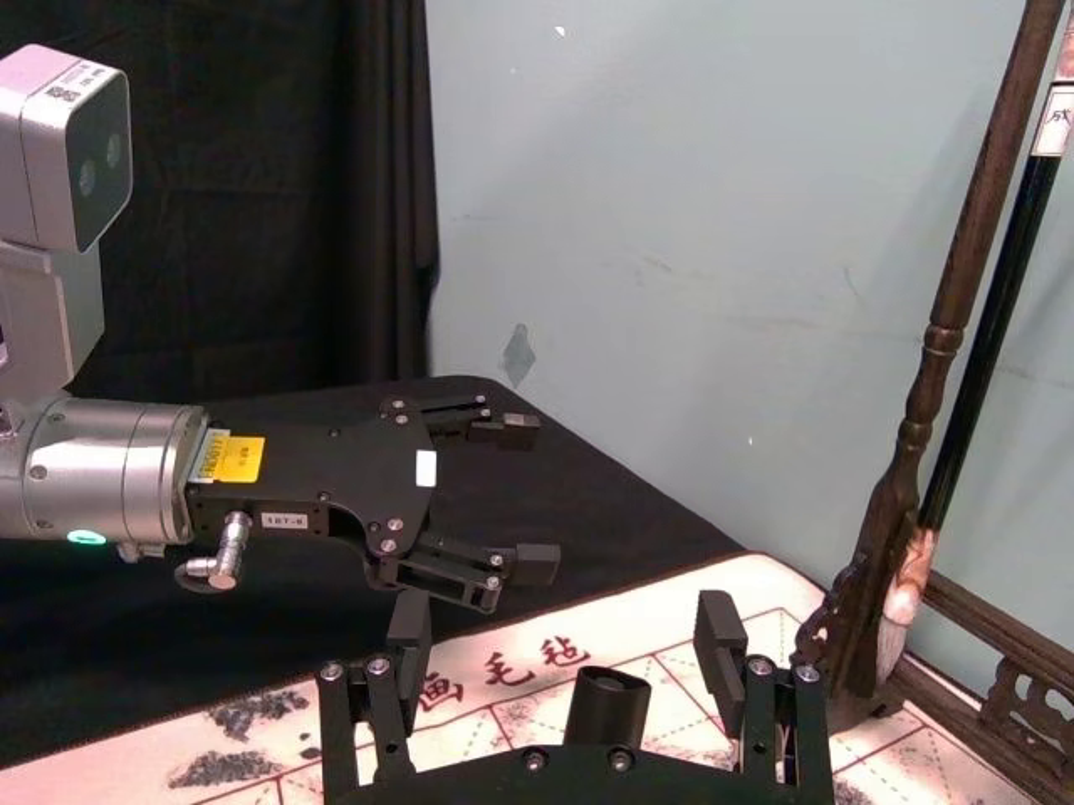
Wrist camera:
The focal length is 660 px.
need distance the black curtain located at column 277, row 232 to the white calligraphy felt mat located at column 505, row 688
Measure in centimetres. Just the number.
69.2
